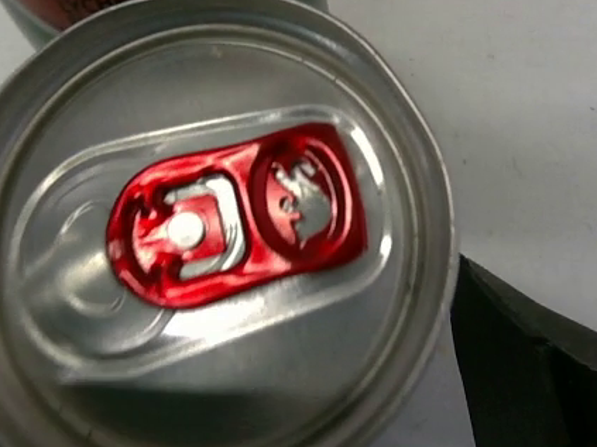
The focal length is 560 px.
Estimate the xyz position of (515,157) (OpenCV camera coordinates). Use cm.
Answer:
(7.3, -2.2, 18.2)

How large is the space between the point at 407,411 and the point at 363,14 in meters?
0.138

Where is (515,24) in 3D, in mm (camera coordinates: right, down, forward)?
(77, -71, 190)

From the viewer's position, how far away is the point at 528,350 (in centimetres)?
8.6

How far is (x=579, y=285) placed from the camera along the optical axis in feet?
0.565

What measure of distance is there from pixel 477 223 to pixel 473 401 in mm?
74

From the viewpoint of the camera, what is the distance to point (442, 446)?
0.559ft

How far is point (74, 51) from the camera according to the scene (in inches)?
2.58

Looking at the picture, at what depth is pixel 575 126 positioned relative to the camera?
0.594 feet

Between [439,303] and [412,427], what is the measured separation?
0.400 feet

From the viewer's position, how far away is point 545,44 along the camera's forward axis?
187mm

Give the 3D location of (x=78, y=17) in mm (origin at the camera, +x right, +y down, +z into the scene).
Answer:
(-36, -34, 92)

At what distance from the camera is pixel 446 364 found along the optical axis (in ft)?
0.571

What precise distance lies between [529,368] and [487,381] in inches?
0.99

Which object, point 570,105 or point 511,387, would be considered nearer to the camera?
point 511,387

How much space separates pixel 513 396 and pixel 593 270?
3.87 inches

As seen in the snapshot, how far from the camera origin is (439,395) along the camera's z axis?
0.173 m

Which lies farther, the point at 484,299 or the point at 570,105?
the point at 570,105

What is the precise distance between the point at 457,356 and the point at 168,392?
0.312 feet

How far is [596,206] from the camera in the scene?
0.175 metres
